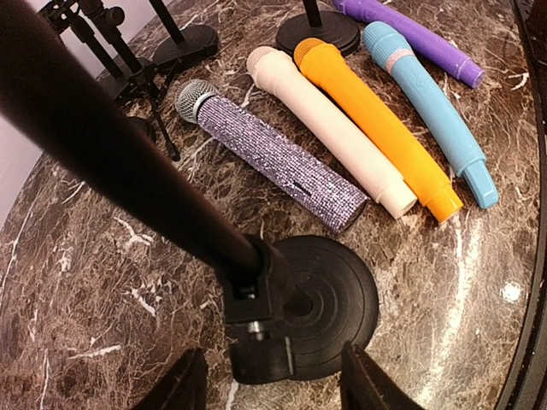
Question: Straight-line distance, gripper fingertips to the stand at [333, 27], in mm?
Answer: approx 370 millimetres

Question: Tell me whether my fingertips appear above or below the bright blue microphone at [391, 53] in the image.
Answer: The fingertips appear below the bright blue microphone at [391, 53] in the image.

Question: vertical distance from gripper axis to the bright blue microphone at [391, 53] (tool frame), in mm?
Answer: Approximately 127 millimetres up.

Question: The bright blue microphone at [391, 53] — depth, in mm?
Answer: Roughly 255 millimetres from the viewpoint.

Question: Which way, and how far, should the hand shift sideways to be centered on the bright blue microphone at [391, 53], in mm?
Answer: Best guess: 125 millimetres right.

